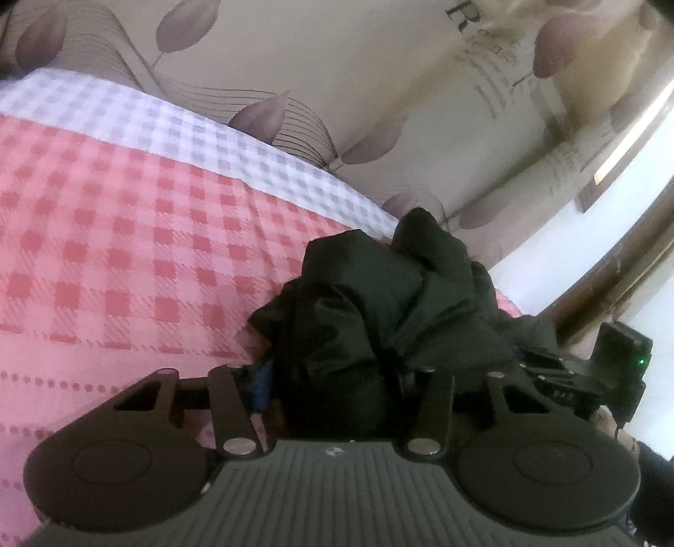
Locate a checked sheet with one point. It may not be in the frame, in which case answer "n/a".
[127, 236]
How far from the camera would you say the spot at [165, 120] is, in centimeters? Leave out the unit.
23.7
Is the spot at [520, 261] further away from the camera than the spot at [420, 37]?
yep
